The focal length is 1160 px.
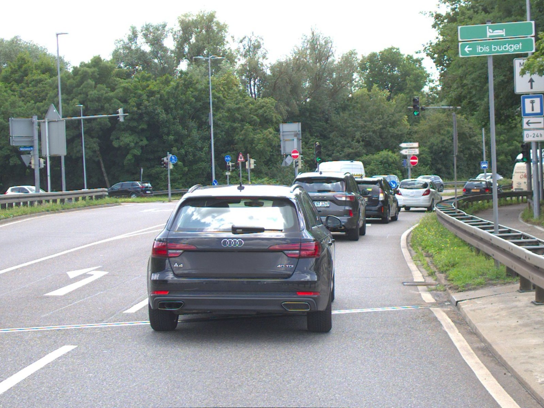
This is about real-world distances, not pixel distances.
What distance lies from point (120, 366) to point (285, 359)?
1389mm

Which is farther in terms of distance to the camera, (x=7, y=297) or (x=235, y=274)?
(x=7, y=297)

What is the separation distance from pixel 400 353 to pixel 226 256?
1.76 m

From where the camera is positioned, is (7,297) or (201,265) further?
(7,297)

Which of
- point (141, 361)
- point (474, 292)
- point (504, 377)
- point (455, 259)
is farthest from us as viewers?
point (455, 259)

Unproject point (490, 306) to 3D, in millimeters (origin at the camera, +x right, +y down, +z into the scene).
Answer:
(2469, 1148, 13230)

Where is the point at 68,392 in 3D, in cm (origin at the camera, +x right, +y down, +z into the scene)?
(-145, 133, 829)

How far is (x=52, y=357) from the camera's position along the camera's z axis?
10032mm

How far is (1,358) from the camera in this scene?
9.91 meters

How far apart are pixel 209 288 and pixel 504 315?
366 cm

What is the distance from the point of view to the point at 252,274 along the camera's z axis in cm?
1033

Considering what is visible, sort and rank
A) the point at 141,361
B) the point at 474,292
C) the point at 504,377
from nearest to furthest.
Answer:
the point at 504,377 < the point at 141,361 < the point at 474,292

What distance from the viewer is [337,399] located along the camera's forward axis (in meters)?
8.11

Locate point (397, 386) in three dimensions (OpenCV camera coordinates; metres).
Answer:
(0.94, 1.34, 8.67)

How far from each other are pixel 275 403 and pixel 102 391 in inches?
50.8

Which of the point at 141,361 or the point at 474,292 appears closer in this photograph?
the point at 141,361

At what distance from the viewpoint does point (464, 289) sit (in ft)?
49.1

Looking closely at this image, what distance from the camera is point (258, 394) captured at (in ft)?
27.0

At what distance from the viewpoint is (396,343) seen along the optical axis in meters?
10.9

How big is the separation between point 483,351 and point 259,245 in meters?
2.18

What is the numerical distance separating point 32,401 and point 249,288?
2740 mm

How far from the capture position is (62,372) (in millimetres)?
9159

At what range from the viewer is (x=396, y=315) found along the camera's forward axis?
13.2 m
